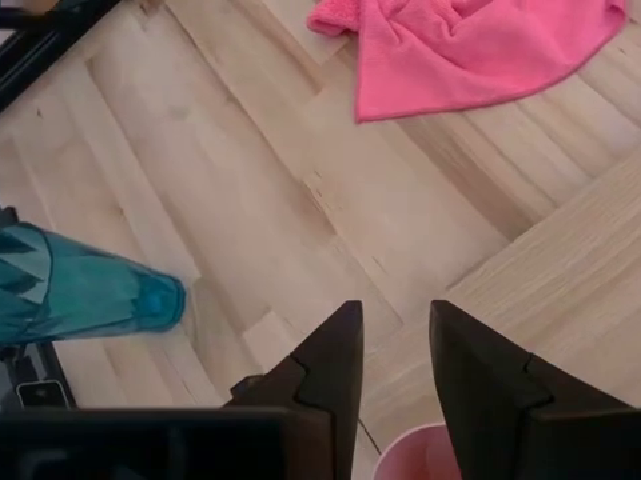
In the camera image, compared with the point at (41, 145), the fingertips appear lower.
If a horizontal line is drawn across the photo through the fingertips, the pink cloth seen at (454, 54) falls above it.
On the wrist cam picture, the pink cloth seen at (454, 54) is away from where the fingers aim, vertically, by 0.081 m up.
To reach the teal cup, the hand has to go left.
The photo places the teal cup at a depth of 0.295 m.
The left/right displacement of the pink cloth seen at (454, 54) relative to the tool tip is 0.075 m to the right.
